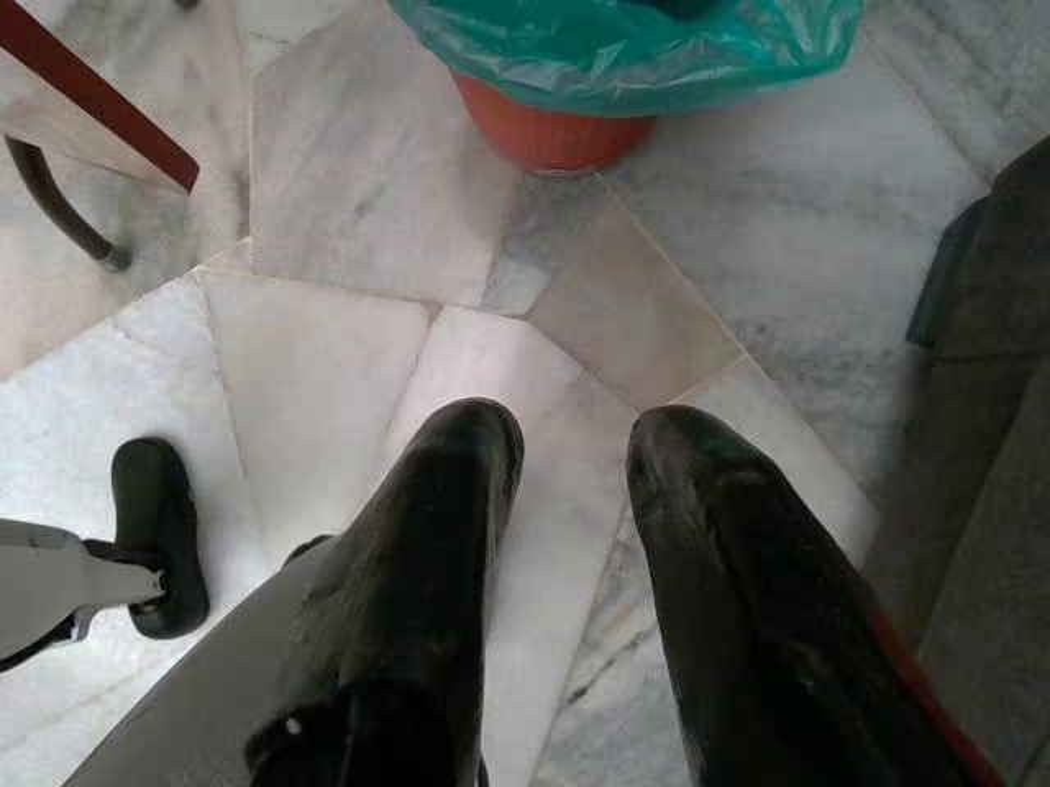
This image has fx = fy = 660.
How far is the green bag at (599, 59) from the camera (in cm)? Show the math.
True size ≈ 22.6 cm
Edge pixels: (440, 59), (845, 59)
Apparent size = 845 - 440 = 405 px
Depth = focal length × true size / apparent size = 660 × 22.6 / 405 = 36.8 cm
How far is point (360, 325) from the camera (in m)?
0.64
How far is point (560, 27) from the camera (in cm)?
34.9
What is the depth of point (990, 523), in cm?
37.8
